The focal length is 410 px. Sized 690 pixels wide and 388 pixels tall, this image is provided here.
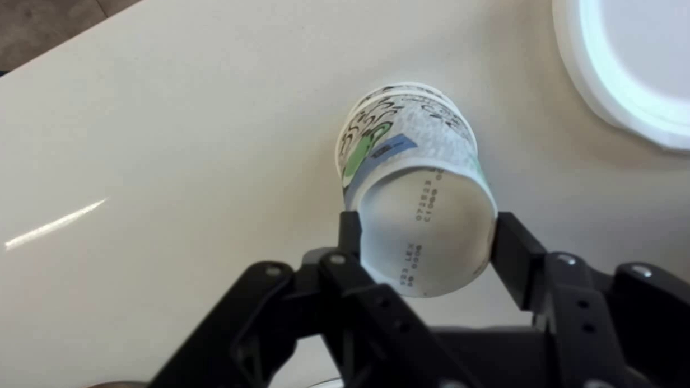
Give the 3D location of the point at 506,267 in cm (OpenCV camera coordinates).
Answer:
(6.0, 2.7, 15.1)

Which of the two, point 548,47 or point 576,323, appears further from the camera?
point 548,47

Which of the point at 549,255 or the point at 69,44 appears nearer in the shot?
the point at 549,255

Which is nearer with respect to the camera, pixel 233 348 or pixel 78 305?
pixel 233 348

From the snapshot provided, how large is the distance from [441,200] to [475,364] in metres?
0.082

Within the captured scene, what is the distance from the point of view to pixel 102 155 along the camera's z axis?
30.3cm

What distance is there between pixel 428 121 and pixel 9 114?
0.297m

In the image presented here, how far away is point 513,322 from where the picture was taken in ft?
1.131

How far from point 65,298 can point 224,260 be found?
0.484 ft

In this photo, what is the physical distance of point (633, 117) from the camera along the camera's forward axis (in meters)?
0.259

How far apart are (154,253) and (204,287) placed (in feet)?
0.157

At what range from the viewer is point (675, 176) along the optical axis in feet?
0.952

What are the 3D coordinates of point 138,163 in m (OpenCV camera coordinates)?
(-0.152, -0.023, 0.305)

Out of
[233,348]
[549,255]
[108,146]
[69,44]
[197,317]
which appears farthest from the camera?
[197,317]

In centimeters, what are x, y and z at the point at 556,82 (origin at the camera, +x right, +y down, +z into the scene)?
(14.0, -7.4, 27.0)

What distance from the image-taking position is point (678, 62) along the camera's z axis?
0.260 metres

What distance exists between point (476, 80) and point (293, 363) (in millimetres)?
285

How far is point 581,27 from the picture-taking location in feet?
0.813

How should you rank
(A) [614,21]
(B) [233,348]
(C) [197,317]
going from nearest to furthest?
(B) [233,348] < (A) [614,21] < (C) [197,317]

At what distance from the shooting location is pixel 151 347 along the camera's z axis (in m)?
0.371

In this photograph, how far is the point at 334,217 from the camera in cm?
31.5

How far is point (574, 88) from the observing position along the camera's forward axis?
10.68 inches

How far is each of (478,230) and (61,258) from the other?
33.7 cm
